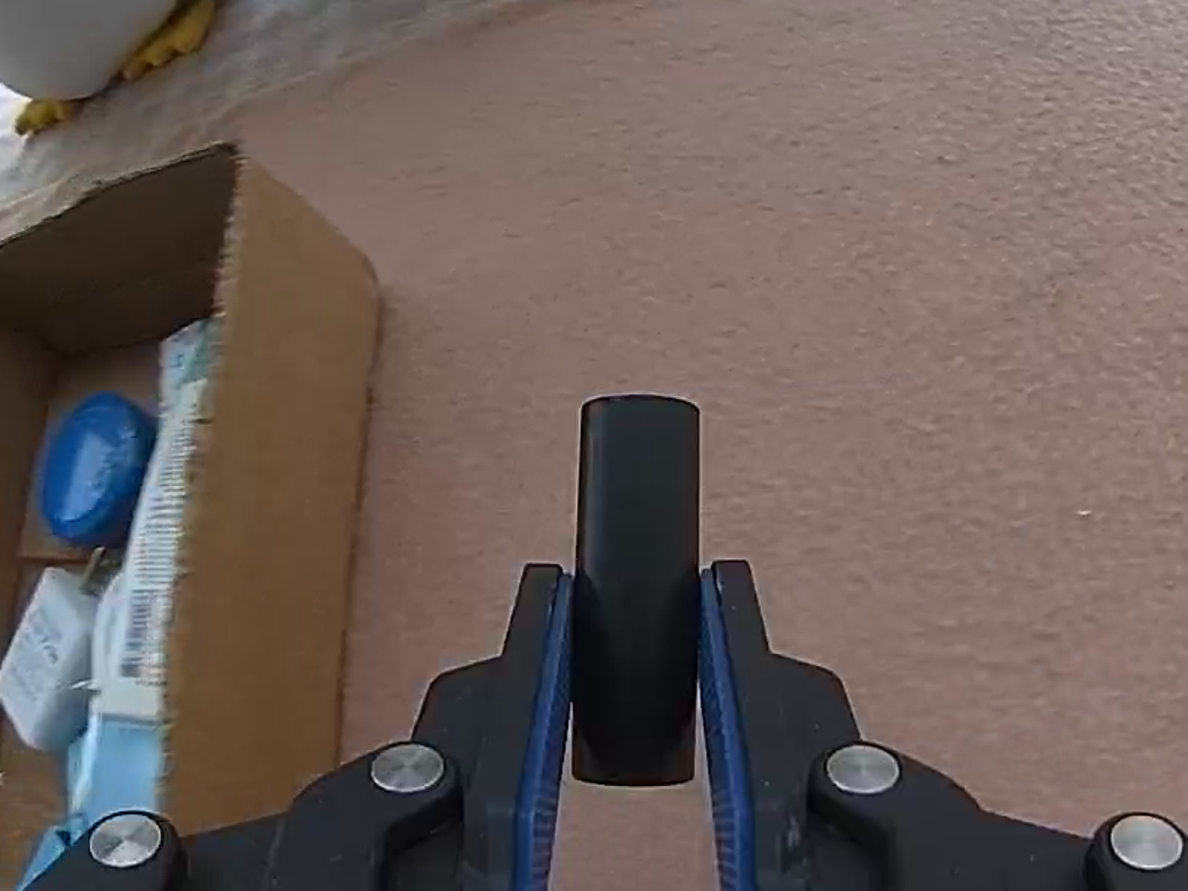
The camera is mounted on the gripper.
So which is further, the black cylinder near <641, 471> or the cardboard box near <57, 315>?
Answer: The cardboard box.
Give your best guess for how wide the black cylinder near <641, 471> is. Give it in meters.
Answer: 0.015 m.
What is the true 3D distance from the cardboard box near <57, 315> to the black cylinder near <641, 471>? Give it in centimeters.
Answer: 25.9 cm.
